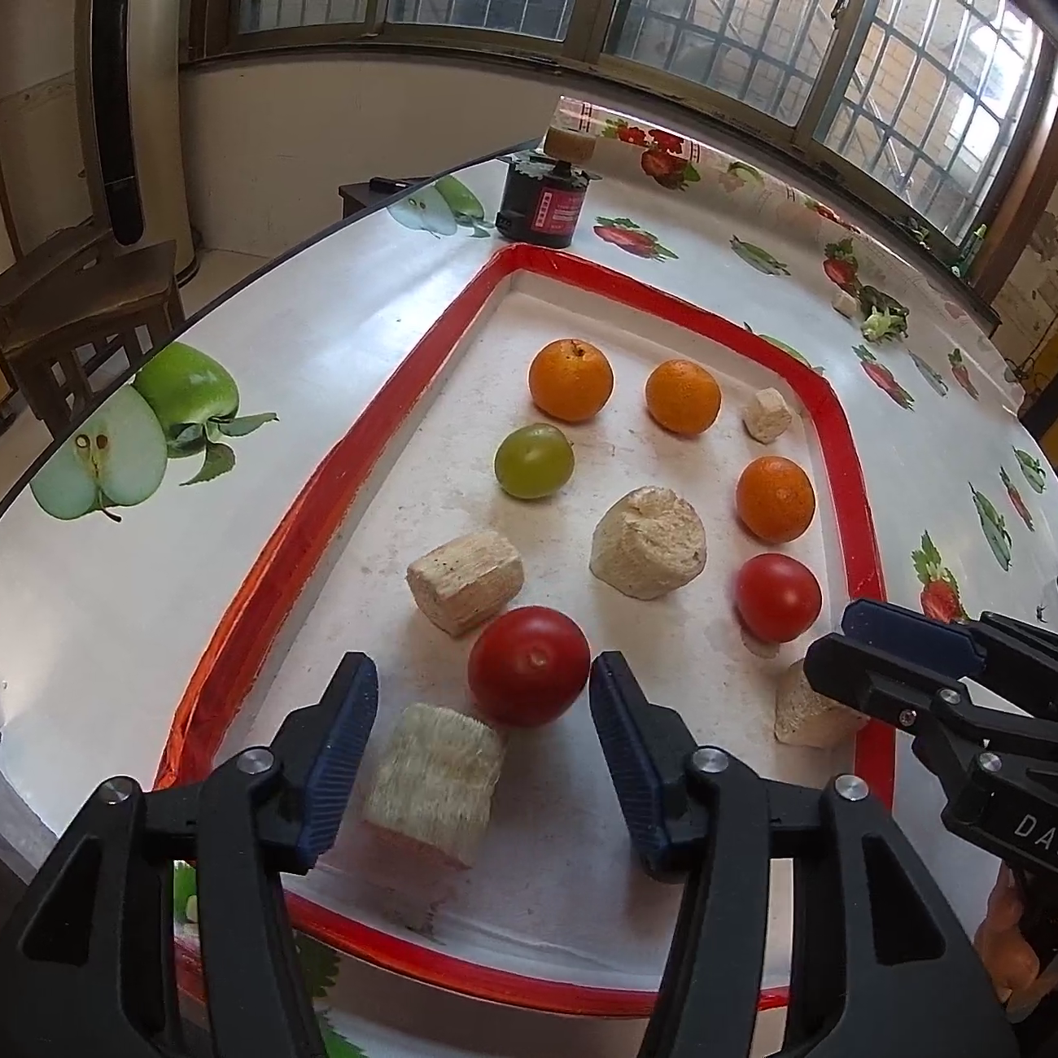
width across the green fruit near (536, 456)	3 centimeters
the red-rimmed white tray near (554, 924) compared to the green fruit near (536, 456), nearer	the red-rimmed white tray
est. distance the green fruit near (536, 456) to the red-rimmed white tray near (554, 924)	15 centimeters
